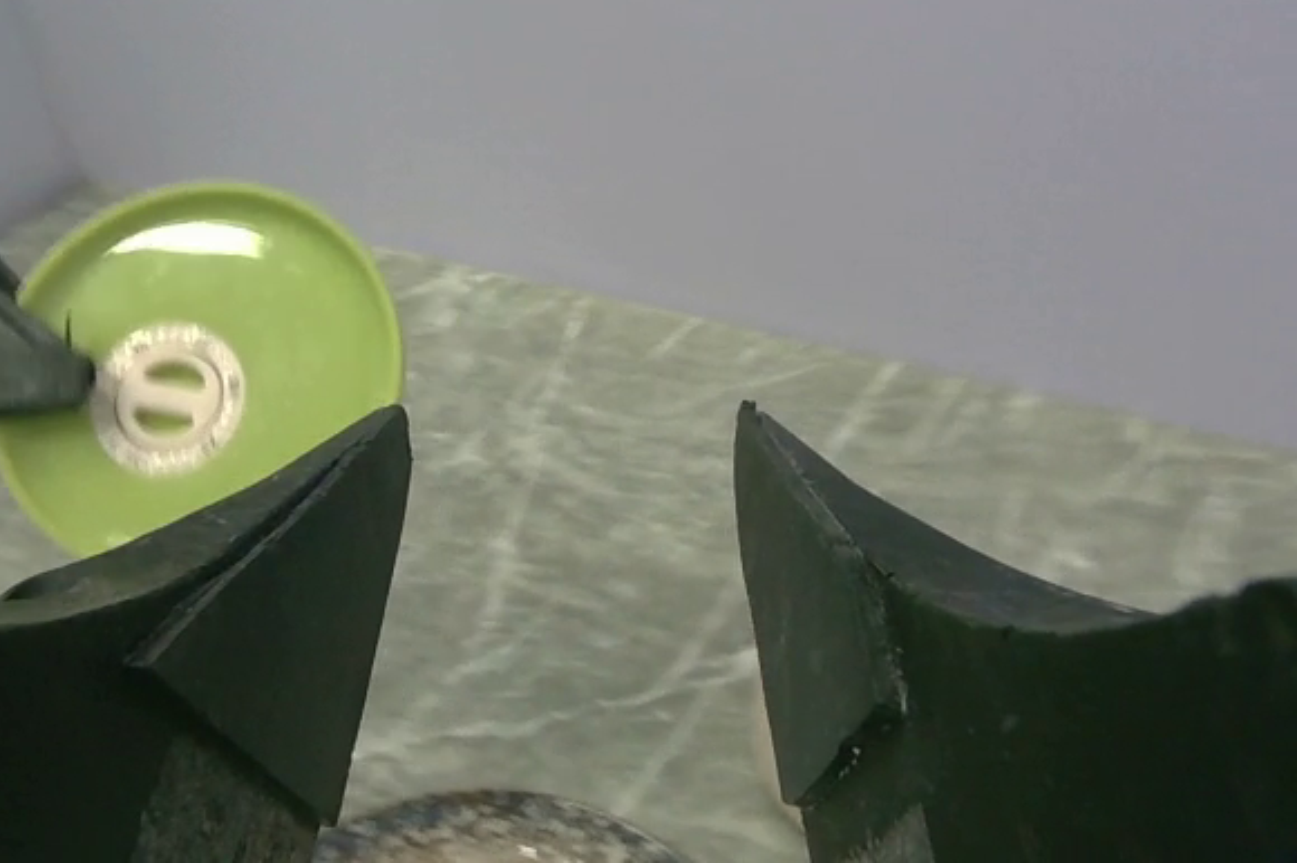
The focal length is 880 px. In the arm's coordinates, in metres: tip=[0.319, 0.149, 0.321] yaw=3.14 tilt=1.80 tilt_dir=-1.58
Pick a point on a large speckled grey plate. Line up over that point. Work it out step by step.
Large speckled grey plate: pixel (459, 828)
Where the gripper would land: below the image
Offset right in the image ≈ -0.069 m
Offset up in the image ≈ 0.061 m
Image right, in the arm's axes = (cos(yaw), sin(yaw)) = (cos(3.14), sin(3.14)) = (-1.000, 0.002)
Image up, in the arm's axes = (-sin(yaw), cos(yaw)) = (-0.002, -1.000)
Move = offset right · image right + offset up · image up = -0.069 · (-1.000, 0.002) + 0.061 · (-0.002, -1.000) = (0.069, -0.061) m
New position = tip + move = (0.319, 0.149) + (0.069, -0.061) = (0.388, 0.088) m
Length of the move = √(0.069² + (-0.061)²) = 0.092 m
Lined up already (within 0.02 m)? 0.092 ≥ 0.02, so no
